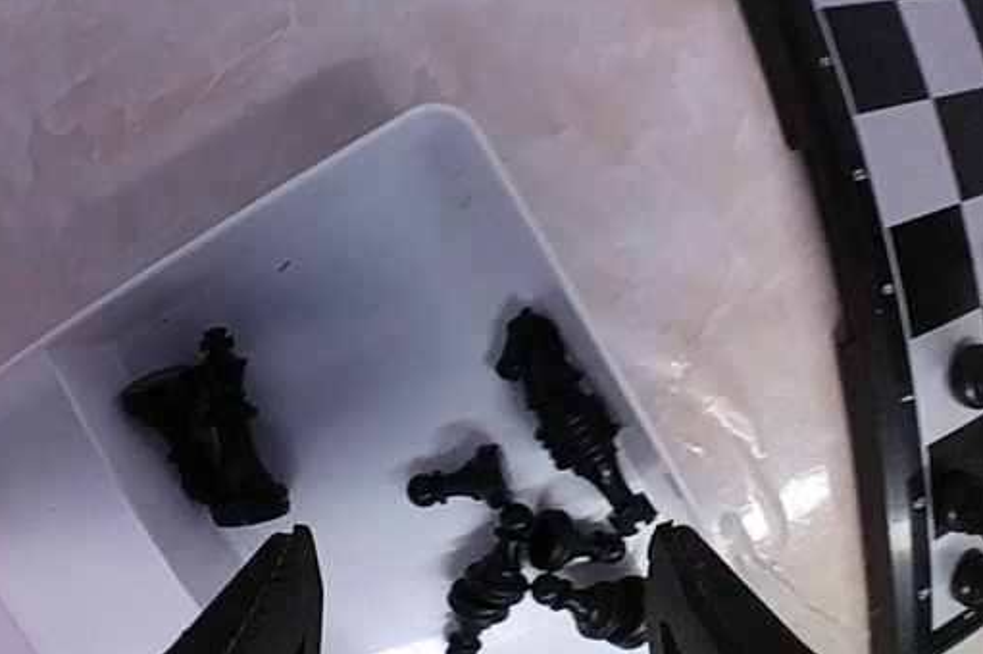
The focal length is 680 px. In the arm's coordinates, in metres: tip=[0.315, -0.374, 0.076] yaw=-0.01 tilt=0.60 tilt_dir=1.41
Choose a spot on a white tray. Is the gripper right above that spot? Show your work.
White tray: at (33, 549)
Spot straight below the gripper: (456, 479)
Error right in the picture ≈ -0.118 m
Error up in the picture ≈ -0.028 m
Picture right, in the arm's axes = (cos(yaw), sin(yaw)) = (cos(-0.01), sin(-0.01)) = (1.000, -0.010)
Picture up, in the arm's axes = (-sin(yaw), cos(yaw)) = (0.010, 1.000)
Move = error right × picture right + error up × picture up = -0.118 × (1.000, -0.010) + (-0.028) × (0.010, 1.000) = (-0.118, -0.027) m
New position = tip + move = (0.315, -0.374) + (-0.118, -0.027) = (0.197, -0.401) m
Distance to move = √((-0.118)² + (-0.027)²) = 0.121 m
Lined up (within 0.02 m)? 0.121 ≥ 0.02, so no
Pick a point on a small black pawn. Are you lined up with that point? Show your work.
Small black pawn: at (478, 481)
Spot straight below the gripper: (456, 479)
Error right in the picture ≈ 0.005 m
Error up in the picture ≈ 0.000 m
Picture right, in the arm's axes = (cos(yaw), sin(yaw)) = (cos(-0.01), sin(-0.01)) = (1.000, -0.010)
Picture up, in the arm's axes = (-sin(yaw), cos(yaw)) = (0.010, 1.000)
Move = error right × picture right + error up × picture up = 0.005 × (1.000, -0.010) + 0.000 × (0.010, 1.000) = (0.005, 0.000) m
New position = tip + move = (0.315, -0.374) + (0.005, 0.000) = (0.320, -0.374) m
Distance to move = √(0.005² + 0.000²) = 0.005 m
Lined up (within 0.02 m)? 0.005 < 0.02, so yes
